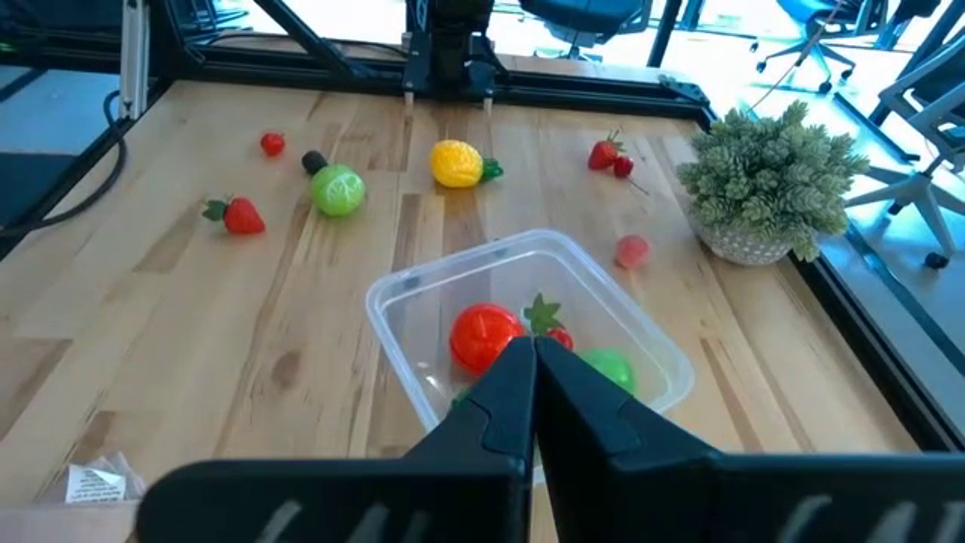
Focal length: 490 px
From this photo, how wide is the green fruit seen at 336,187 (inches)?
1.9 in.
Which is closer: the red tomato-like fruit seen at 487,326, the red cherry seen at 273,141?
The red tomato-like fruit.
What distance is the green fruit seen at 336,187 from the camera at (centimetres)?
45.8 cm.
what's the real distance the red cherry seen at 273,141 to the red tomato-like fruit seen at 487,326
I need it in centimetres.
35.8 cm.
